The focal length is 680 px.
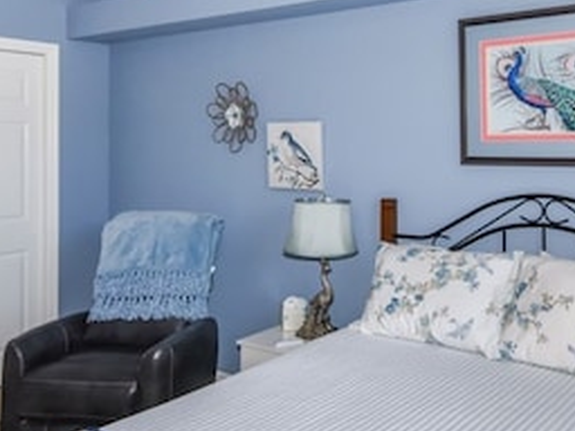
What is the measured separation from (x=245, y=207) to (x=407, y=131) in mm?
1157

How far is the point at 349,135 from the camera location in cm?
336

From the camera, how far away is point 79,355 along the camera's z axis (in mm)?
3306

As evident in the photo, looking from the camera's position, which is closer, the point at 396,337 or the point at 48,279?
the point at 396,337

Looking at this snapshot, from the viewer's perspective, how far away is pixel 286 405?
6.92 ft

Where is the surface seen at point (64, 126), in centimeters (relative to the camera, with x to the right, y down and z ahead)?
(-136, -57, 436)

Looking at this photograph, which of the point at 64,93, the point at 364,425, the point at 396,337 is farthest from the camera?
the point at 64,93

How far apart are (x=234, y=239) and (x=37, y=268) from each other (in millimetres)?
1261

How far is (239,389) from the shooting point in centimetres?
227

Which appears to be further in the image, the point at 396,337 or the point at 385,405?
the point at 396,337

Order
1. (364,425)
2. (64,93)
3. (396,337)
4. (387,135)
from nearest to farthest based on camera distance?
1. (364,425)
2. (396,337)
3. (387,135)
4. (64,93)

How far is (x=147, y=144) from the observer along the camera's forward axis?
4389 millimetres

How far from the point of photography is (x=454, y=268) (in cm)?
259

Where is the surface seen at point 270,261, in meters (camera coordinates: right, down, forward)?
(-0.07, 0.24, 3.80)

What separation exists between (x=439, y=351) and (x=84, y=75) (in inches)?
119

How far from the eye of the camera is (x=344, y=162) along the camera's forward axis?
3.39 meters

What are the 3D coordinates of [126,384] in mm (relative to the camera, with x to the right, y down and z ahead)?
(-620, 660, 2896)

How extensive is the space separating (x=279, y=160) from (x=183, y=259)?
2.34ft

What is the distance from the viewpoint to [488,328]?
2.42m

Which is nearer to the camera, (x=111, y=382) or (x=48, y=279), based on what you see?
(x=111, y=382)

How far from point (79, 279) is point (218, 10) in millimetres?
2030

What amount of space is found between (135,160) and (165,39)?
0.80m

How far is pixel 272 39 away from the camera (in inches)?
143
